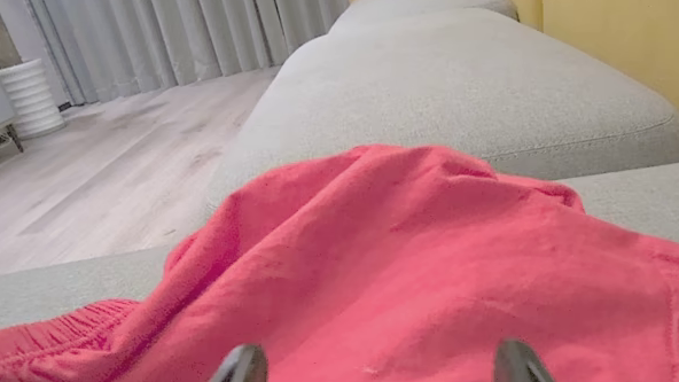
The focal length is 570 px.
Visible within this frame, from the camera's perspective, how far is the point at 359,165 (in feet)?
0.844

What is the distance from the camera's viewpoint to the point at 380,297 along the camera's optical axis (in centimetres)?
22.3

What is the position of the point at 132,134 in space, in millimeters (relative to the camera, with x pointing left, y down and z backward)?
(958, -247, -2799)

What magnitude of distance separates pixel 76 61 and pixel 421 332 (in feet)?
13.647

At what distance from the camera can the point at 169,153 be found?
2314mm

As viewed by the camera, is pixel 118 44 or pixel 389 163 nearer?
pixel 389 163

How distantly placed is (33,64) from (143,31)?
2.506ft

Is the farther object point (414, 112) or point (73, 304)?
point (414, 112)

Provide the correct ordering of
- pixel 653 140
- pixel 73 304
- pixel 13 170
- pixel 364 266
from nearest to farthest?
pixel 364 266 → pixel 73 304 → pixel 653 140 → pixel 13 170

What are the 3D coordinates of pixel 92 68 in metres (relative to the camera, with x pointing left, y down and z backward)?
(1.561, -0.752, -3.906)

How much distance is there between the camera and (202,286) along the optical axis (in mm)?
235

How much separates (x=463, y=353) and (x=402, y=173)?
0.093 m

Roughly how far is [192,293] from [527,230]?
0.140 m

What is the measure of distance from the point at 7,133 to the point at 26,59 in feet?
1.768

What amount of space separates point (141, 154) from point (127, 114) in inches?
40.94

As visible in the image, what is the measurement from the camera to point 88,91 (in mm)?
3959

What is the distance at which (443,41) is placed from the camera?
1.024 meters

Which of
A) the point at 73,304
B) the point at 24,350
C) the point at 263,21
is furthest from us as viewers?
the point at 263,21

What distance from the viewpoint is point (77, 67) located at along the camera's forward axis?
12.825 ft

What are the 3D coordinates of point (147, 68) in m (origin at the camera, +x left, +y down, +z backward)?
(1.205, -0.748, -3.875)

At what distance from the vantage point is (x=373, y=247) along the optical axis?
0.242m

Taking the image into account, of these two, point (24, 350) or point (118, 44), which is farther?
point (118, 44)

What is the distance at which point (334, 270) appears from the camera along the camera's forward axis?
0.236 m
